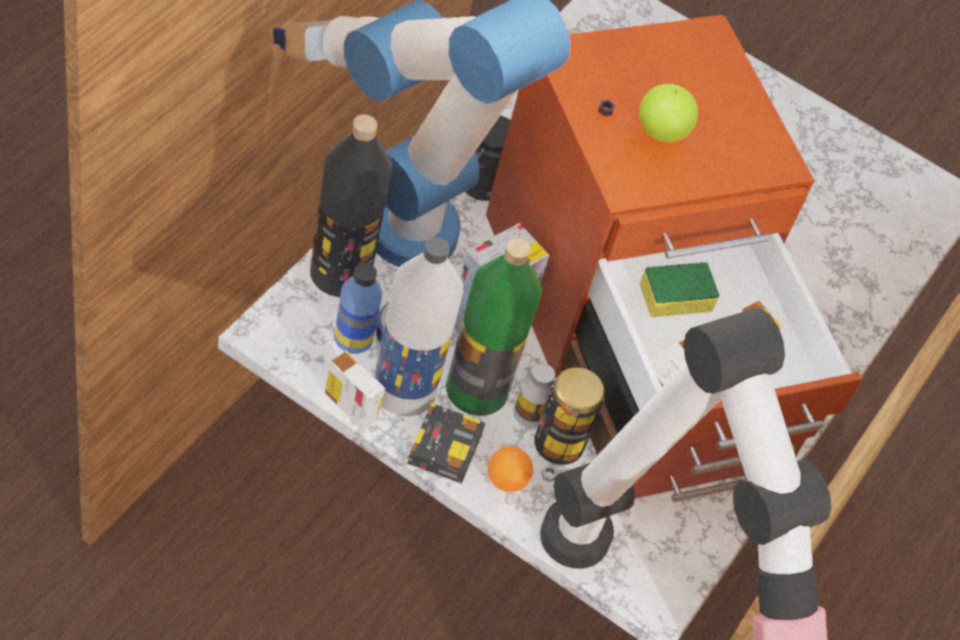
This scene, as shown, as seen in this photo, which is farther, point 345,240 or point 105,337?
point 105,337

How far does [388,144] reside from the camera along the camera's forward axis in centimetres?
324.5

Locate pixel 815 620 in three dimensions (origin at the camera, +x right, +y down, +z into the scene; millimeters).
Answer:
(357, 320, 1870)

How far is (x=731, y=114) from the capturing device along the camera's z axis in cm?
227.9

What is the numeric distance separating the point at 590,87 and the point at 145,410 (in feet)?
3.57

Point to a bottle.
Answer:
[533, 396]

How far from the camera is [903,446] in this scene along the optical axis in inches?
138.52

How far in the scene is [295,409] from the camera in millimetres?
3334

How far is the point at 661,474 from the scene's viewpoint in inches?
90.14

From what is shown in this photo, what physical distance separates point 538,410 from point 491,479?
12.1 cm

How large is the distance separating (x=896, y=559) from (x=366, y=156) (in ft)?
5.24

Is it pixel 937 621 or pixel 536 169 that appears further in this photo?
pixel 937 621

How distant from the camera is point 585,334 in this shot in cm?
232.5

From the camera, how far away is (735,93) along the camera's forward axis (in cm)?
230.3

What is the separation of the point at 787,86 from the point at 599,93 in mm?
688

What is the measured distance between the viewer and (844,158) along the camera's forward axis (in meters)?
2.78

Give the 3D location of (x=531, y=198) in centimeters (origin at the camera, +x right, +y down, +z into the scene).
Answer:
(7.0, -16.5, 239.4)
